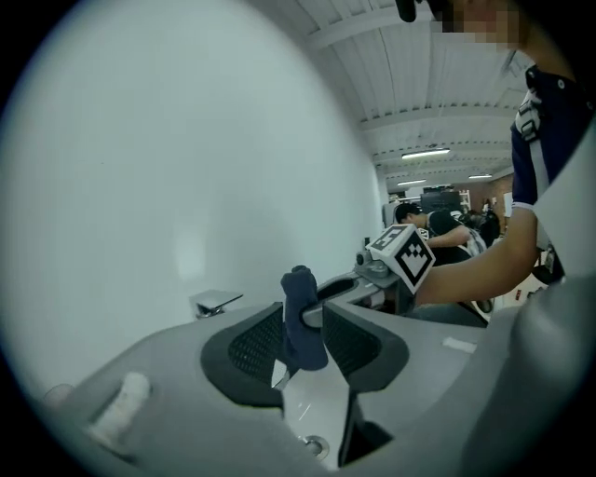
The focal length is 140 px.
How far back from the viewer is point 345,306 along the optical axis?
97 mm

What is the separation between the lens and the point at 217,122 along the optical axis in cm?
22.6

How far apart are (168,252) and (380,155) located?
4.447 meters

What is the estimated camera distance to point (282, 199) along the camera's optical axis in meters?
0.389

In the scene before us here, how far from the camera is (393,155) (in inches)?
118.73

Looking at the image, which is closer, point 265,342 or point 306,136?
point 265,342

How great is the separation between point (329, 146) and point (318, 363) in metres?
0.903

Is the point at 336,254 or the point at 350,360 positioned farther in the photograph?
the point at 336,254

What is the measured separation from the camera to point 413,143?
2443 mm

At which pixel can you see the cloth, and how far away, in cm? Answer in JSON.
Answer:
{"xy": [300, 342], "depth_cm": 15.9}

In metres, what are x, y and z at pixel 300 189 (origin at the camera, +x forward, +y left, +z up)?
(0.460, -0.003, 0.160)

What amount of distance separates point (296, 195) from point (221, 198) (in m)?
0.249

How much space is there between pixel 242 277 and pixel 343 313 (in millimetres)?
246

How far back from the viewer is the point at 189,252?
0.198 meters

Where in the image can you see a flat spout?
(215, 301)

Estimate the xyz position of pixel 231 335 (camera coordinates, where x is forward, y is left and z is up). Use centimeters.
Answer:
(5.7, 3.4, -4.9)

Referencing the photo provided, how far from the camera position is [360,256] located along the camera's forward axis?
20.9 centimetres

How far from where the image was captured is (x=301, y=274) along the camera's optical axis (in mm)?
166

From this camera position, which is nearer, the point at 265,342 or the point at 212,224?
the point at 265,342
